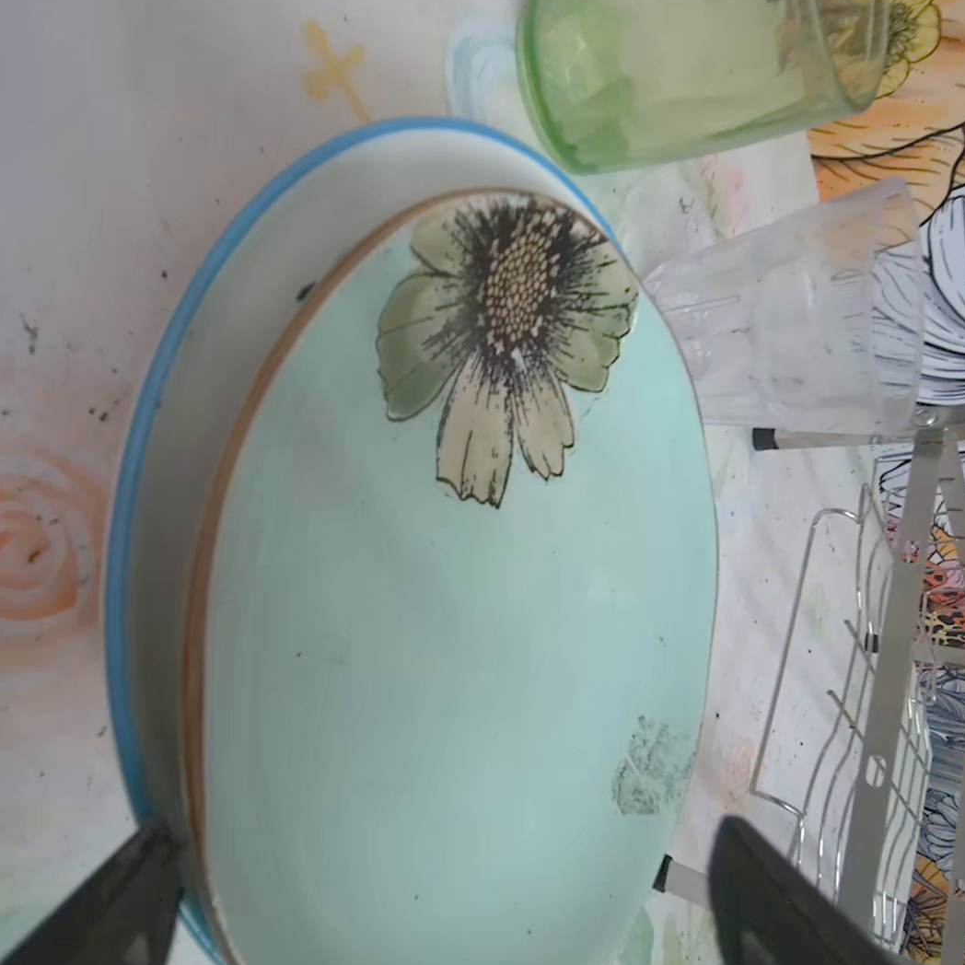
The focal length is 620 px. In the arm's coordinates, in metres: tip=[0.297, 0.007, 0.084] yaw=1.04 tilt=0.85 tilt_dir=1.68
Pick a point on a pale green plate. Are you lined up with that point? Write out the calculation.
Pale green plate: at (447, 620)
Going straight down, the gripper lands at: (229, 732)
Error right in the image: about 0.043 m
Error up in the image: about 0.024 m
Image right, in the arm's axes = (cos(yaw), sin(yaw)) = (cos(1.04), sin(1.04)) = (0.506, 0.862)
Image up, in the arm's axes = (-sin(yaw), cos(yaw)) = (-0.862, 0.506)
Move = error right * image right + error up * image up = 0.043 * (0.506, 0.862) + 0.024 * (-0.862, 0.506) = (0.001, 0.049) m
Target = tip + move = (0.297, 0.007) + (0.001, 0.049) = (0.298, 0.056) m
Length of the move = sqrt(0.001^2 + 0.049^2) = 0.049 m
Lined up (within 0.02 m)? 0.049 >= 0.02, so no
